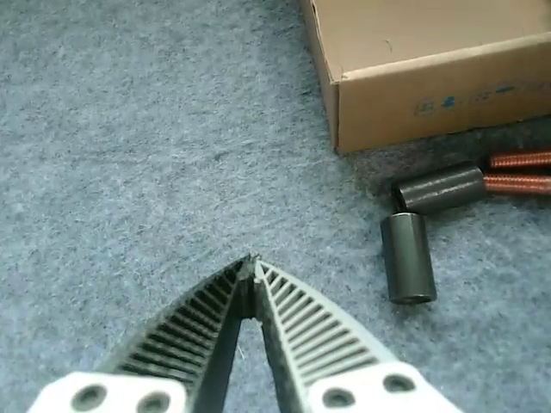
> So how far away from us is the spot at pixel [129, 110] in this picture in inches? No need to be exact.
9 inches
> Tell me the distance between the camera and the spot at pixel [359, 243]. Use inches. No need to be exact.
7 inches
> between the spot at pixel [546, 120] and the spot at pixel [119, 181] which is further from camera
the spot at pixel [119, 181]
